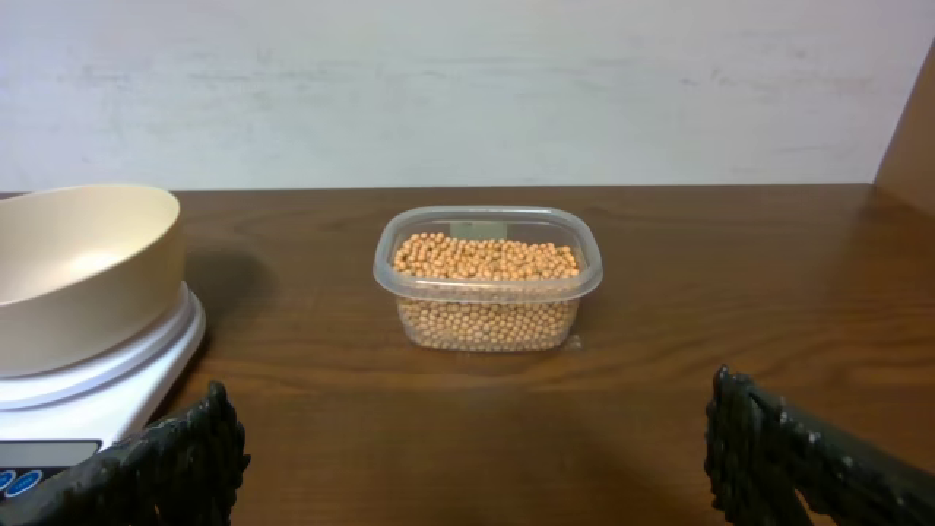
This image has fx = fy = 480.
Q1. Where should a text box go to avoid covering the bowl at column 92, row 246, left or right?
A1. right

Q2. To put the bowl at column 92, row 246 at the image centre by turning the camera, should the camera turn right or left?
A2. left

